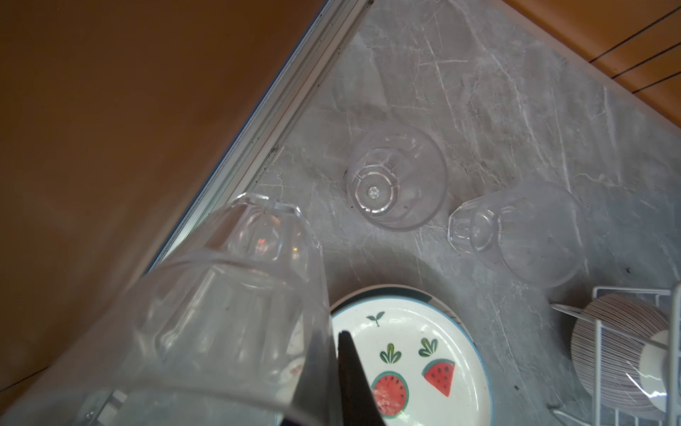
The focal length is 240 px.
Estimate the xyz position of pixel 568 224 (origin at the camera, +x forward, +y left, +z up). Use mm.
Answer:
(296, -294, -18)

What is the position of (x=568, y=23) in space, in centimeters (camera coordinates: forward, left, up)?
(31.4, -31.2, 22.8)

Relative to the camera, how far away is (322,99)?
28.9cm

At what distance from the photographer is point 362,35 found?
0.977ft

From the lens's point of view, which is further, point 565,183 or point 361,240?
point 565,183

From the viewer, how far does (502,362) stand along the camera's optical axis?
280mm

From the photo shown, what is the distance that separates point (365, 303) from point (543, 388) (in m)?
0.249

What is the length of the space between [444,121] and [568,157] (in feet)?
0.541

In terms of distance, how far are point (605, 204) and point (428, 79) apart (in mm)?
268

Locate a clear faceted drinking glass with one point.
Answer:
(227, 294)

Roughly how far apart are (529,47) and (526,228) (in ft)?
0.719

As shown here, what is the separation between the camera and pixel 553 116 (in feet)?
1.001

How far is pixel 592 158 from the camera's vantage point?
0.998ft

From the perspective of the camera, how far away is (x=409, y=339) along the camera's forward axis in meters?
0.243

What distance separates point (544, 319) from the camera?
11.26 inches

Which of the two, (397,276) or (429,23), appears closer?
(397,276)

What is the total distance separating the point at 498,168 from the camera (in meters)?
0.296
